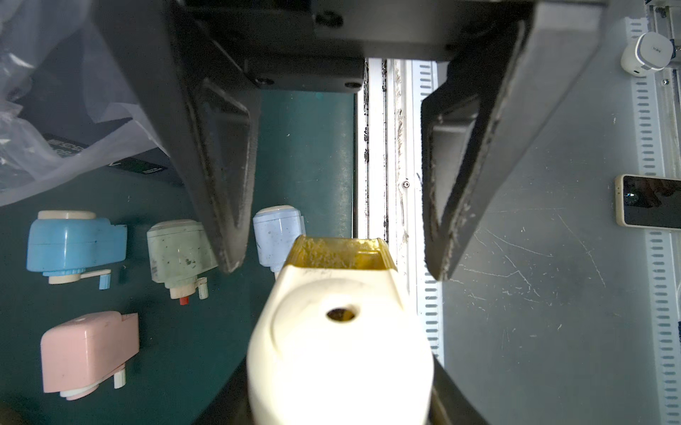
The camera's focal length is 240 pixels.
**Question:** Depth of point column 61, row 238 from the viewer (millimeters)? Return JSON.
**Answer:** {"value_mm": 271}

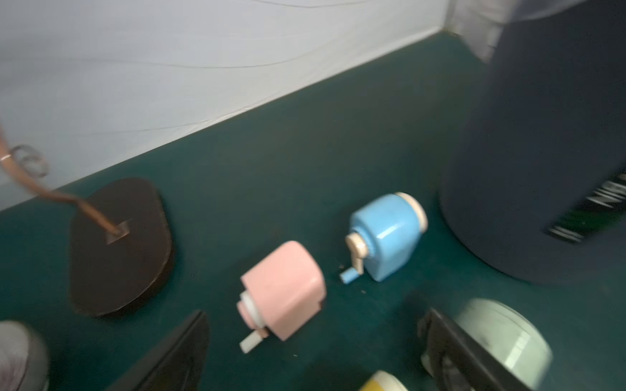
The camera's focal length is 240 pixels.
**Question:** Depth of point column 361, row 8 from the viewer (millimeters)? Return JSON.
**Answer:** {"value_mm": 526}

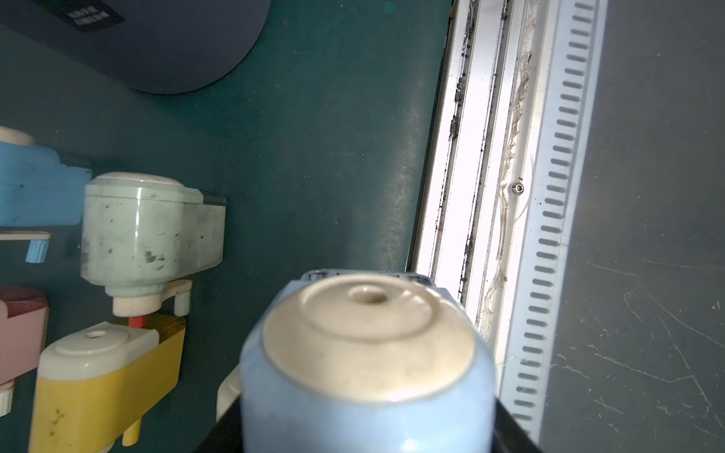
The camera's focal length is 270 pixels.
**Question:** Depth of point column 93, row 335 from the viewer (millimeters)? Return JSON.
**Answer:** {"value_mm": 188}

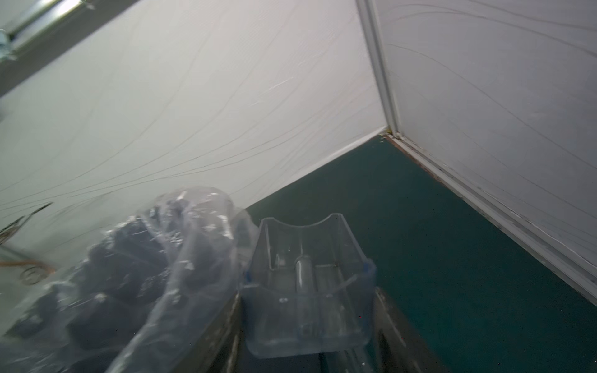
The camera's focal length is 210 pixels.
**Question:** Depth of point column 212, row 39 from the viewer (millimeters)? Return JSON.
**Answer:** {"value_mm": 492}

